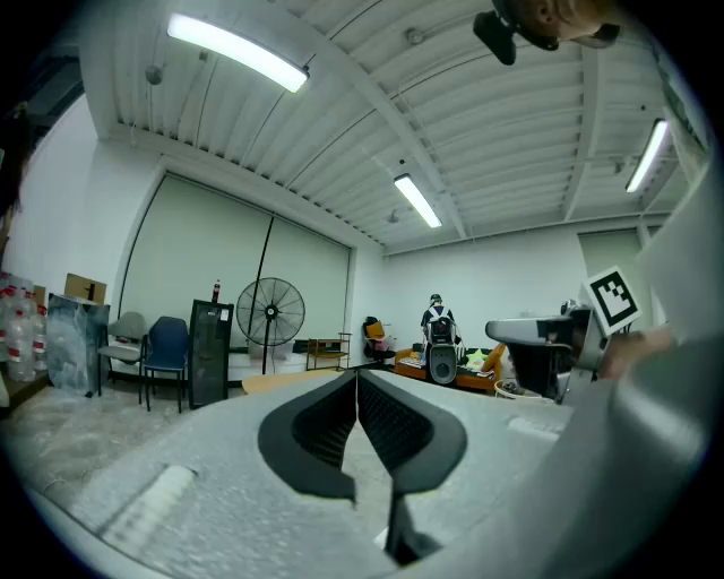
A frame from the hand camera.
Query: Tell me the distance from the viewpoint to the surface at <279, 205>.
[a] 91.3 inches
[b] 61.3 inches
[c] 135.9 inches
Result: a
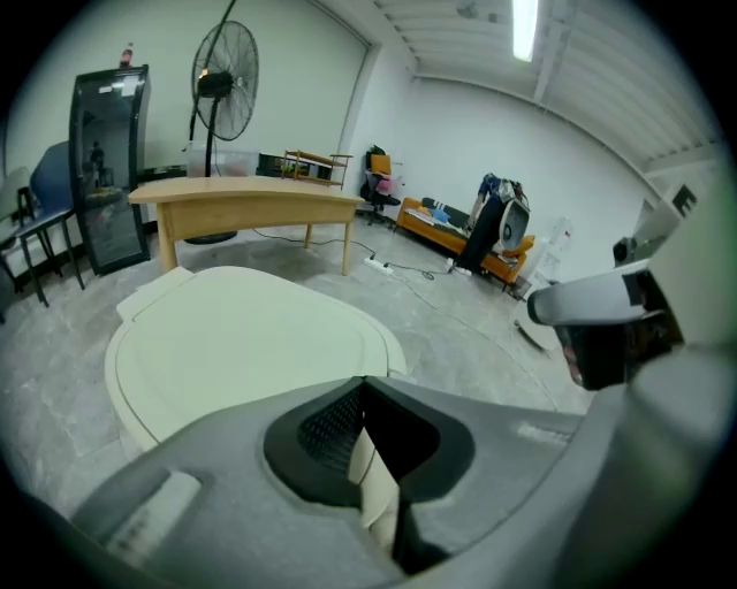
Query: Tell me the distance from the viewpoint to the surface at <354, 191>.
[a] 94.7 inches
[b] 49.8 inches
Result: a
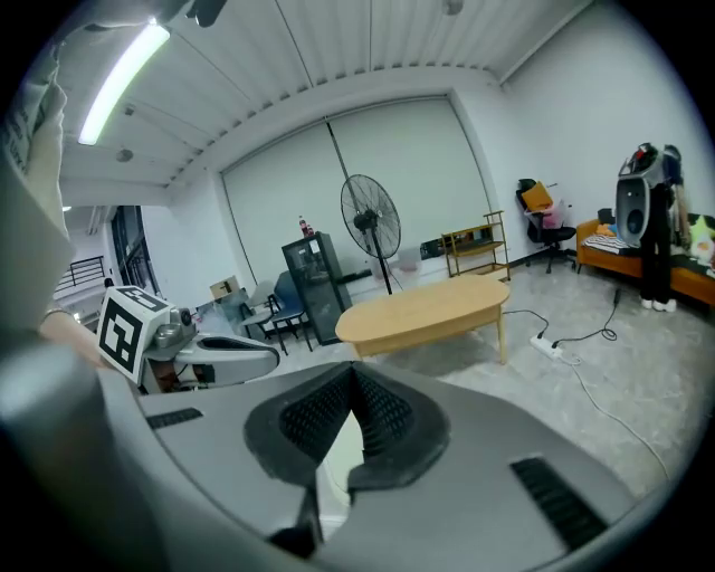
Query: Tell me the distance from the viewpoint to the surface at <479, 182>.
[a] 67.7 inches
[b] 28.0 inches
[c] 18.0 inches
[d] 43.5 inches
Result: a
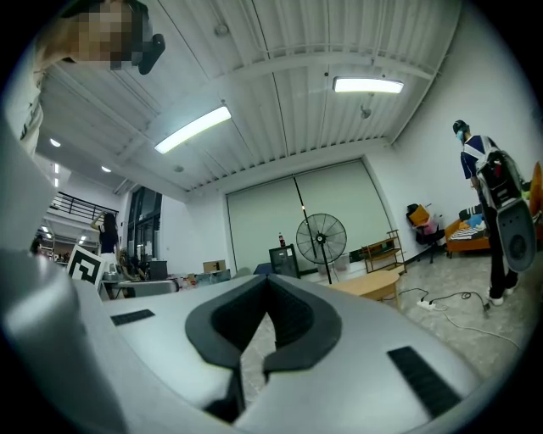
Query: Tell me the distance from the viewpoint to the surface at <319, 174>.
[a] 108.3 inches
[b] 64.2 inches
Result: a
